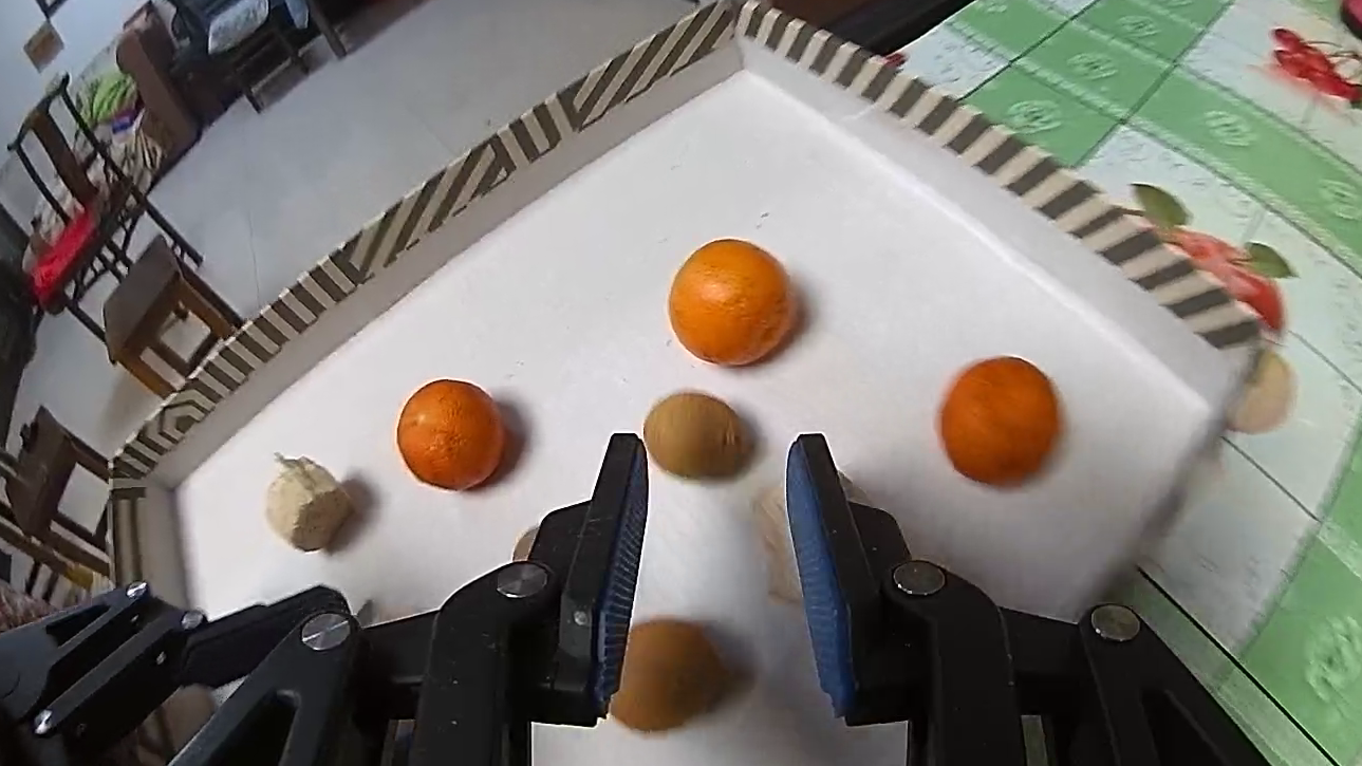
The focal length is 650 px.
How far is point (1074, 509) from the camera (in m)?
0.136
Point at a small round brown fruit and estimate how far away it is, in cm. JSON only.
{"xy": [691, 434], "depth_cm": 15.5}
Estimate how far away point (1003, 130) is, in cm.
16.7
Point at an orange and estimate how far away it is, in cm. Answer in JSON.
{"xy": [732, 300], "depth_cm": 16.5}
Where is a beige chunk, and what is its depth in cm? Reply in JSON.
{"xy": [310, 506], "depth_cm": 16.2}
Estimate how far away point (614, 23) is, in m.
2.105
